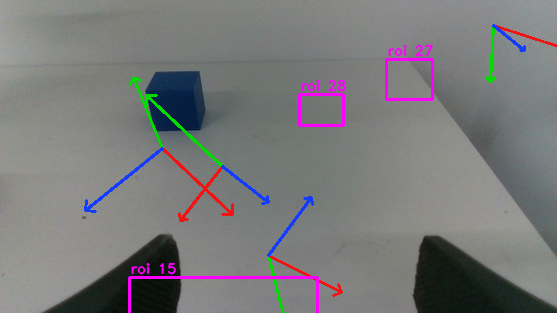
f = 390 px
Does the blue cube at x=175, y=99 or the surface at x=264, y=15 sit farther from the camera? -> Ranking the blue cube at x=175, y=99 and the surface at x=264, y=15 by depth, the farther comes out as the surface at x=264, y=15.
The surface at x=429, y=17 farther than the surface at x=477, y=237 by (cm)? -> How much farther the surface at x=429, y=17 is than the surface at x=477, y=237 from the camera: 28.3 cm.
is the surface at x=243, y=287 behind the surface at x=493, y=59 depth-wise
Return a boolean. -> False
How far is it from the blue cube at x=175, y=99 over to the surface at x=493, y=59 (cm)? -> A straight line from the blue cube at x=175, y=99 to the surface at x=493, y=59 would be 50.1 cm long.
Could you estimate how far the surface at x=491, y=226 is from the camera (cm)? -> The camera's distance to the surface at x=491, y=226 comes out to 32.5 cm.
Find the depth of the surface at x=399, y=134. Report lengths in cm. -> The z-distance from the camera to the surface at x=399, y=134 is 44.7 cm.
